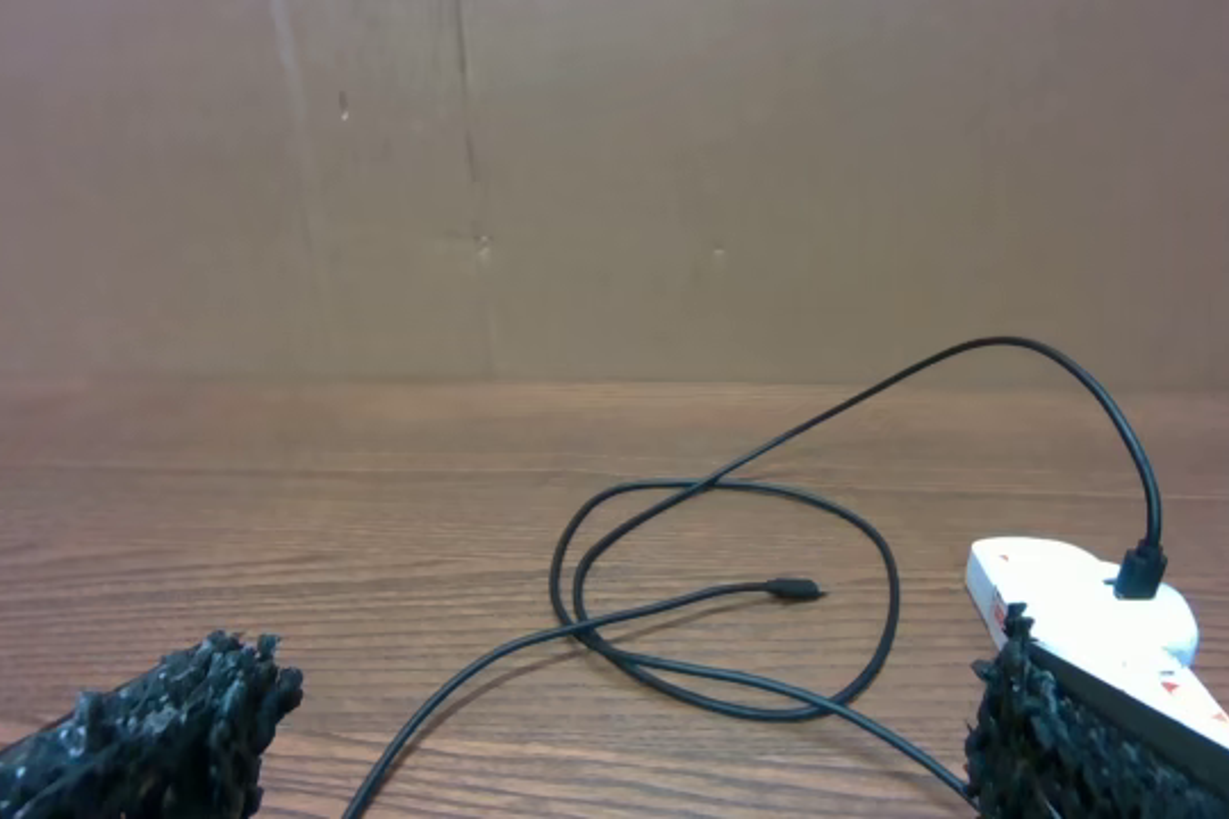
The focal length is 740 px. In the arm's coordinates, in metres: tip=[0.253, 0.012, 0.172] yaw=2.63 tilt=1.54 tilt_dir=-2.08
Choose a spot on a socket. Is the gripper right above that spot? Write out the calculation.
Socket: pixel (1095, 626)
Spot straight below the gripper: below the picture
Offset right in the picture: about 0.176 m
Offset up in the picture: about 0.149 m
Picture right, in the arm's axes = (cos(yaw), sin(yaw)) = (cos(2.63), sin(2.63)) = (-0.872, 0.490)
Picture up, in the arm's axes = (-sin(yaw), cos(yaw)) = (-0.490, -0.872)
Move = offset right * picture right + offset up * picture up = 0.176 * (-0.872, 0.490) + 0.149 * (-0.490, -0.872) = (-0.226, -0.044) m
New position = tip + move = (0.253, 0.012) + (-0.226, -0.044) = (0.027, -0.032) m
Distance to move = sqrt((-0.226)^2 + (-0.044)^2) = 0.230 m
Lined up (within 0.02 m)? 0.230 >= 0.02, so no
